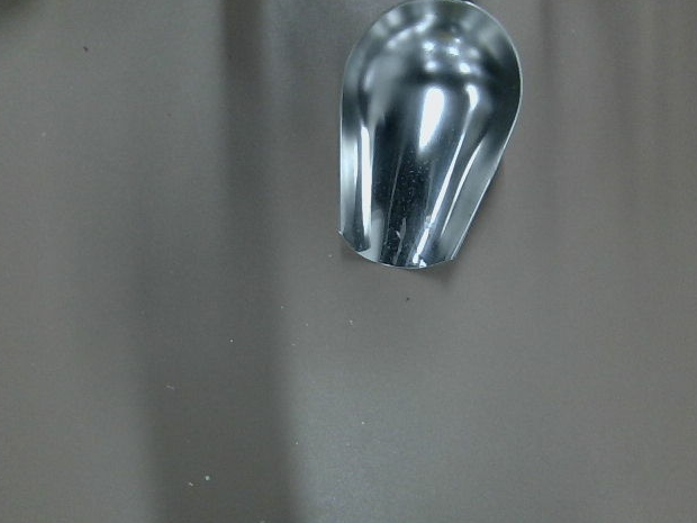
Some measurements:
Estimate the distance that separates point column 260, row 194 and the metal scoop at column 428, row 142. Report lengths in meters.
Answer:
0.106 m
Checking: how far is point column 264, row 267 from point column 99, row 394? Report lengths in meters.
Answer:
0.130 m
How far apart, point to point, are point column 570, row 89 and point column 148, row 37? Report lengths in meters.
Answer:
0.261 m
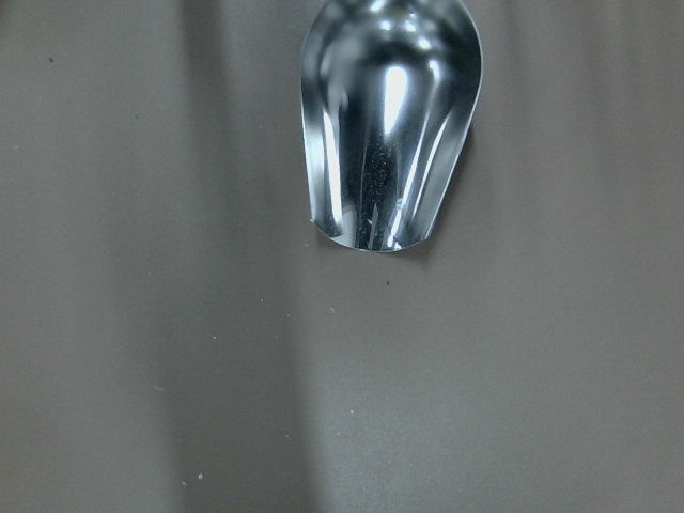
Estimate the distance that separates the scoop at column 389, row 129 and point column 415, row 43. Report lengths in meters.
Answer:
0.049 m
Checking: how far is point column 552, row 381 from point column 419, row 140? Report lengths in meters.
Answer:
0.166 m
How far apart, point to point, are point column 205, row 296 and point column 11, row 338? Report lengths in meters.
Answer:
0.127 m
